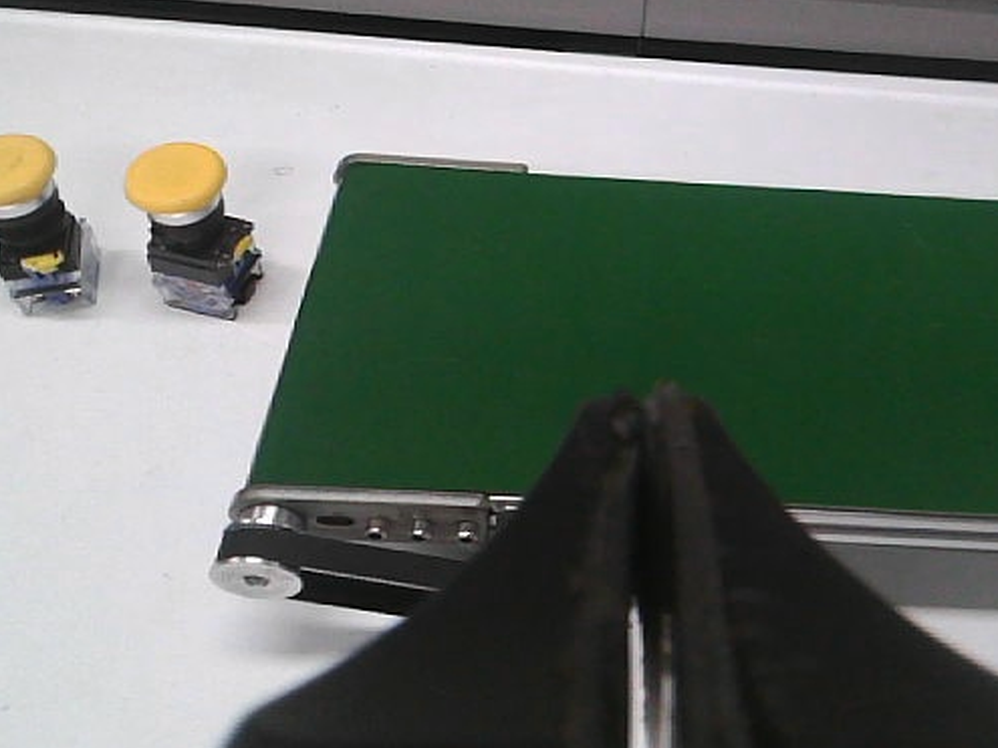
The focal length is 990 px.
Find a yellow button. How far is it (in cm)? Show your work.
Pixel: (176, 178)
Edges: (126, 179), (224, 179)
Apparent size = 224 - 126 = 98 px
Actual size ≈ 3.7 cm
Distance from the camera = focal length · actual size / apparent size = 990 · 3.7 / 98 = 37.4 cm
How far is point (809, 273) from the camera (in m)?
0.394
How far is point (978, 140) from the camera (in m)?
0.564
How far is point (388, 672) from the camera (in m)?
0.062
